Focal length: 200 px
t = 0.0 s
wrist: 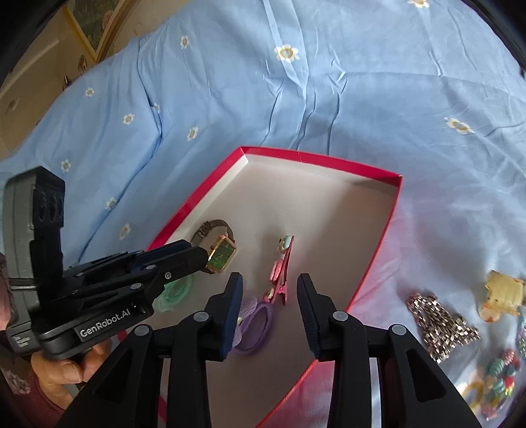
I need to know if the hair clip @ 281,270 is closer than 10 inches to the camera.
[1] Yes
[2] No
[1]
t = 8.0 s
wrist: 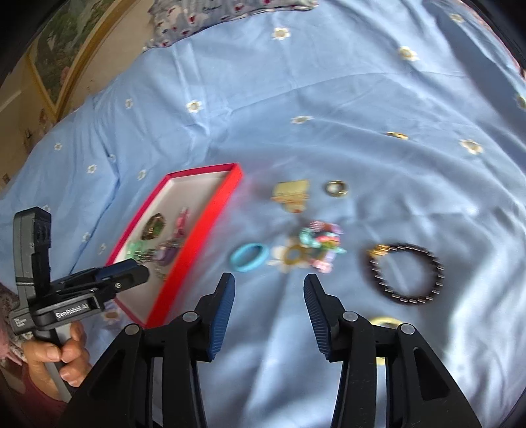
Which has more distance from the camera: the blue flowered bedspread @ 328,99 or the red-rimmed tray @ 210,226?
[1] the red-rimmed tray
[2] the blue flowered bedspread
[2]
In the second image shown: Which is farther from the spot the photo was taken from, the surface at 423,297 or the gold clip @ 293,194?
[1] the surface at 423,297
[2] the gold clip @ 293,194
[2]
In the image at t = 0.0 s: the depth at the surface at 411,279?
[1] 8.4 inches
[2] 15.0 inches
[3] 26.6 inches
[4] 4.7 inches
[4]
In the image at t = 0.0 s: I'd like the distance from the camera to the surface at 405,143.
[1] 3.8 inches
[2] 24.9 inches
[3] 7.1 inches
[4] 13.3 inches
[3]
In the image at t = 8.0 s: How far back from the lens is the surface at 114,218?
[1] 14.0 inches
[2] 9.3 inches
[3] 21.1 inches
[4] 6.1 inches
[3]
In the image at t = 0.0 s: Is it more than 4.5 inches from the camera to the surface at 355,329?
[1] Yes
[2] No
[2]
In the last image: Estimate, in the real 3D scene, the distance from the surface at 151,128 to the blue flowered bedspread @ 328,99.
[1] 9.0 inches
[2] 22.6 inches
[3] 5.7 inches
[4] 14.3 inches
[2]
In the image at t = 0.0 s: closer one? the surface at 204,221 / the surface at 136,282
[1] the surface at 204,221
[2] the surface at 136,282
[2]
